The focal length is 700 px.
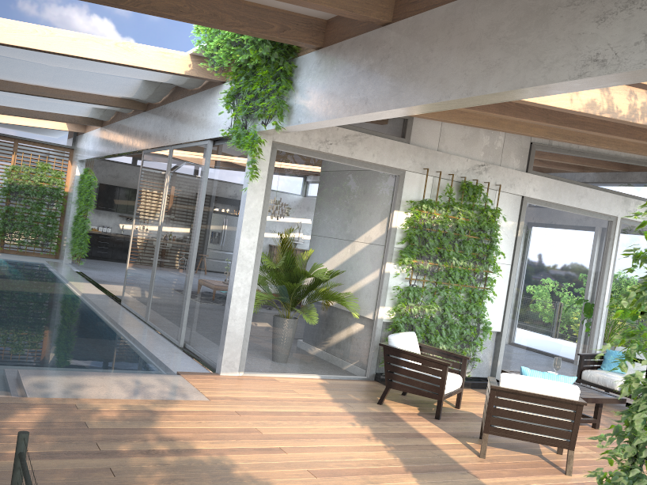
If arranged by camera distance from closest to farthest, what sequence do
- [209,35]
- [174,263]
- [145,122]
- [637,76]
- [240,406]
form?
[637,76]
[240,406]
[209,35]
[174,263]
[145,122]

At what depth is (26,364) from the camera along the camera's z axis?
7.38 m

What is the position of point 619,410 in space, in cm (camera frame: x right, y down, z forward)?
(392, 222, 910)

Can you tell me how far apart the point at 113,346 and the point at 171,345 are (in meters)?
0.74

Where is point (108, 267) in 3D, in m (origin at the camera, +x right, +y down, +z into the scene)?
(-5.92, 0.68, 19.57)

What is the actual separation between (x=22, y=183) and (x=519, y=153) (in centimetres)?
1432

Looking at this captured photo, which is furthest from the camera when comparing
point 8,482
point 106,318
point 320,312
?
point 106,318

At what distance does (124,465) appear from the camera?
4.63 metres

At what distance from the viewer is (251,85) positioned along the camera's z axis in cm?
761

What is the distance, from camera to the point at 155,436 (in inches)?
210

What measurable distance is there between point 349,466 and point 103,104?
905 cm

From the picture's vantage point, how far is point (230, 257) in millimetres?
8208

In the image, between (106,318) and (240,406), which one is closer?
(240,406)

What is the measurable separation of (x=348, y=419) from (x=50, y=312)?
620cm

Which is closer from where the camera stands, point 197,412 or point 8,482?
point 8,482

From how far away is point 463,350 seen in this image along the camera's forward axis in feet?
29.6

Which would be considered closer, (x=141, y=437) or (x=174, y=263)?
(x=141, y=437)

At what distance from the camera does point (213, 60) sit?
7934 millimetres

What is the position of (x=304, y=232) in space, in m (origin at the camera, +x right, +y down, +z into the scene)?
(-0.21, -0.12, 8.17)

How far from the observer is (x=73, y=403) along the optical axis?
231 inches

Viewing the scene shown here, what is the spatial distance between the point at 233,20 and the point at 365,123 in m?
2.67

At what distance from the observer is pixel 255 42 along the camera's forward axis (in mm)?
6844

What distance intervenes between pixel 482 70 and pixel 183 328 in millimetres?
5965
